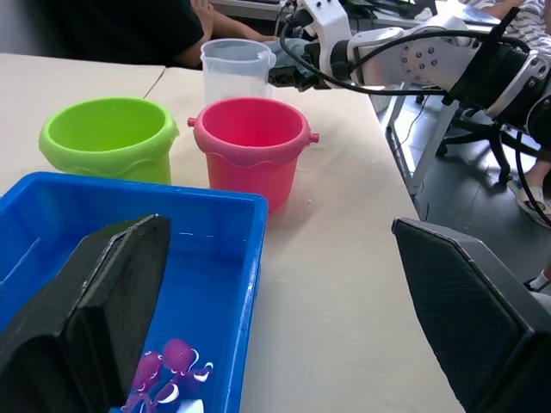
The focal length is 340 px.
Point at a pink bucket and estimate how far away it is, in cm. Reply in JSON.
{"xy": [251, 138], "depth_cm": 40.3}
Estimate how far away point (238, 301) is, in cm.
20.7
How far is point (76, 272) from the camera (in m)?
0.06
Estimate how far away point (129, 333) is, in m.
0.07
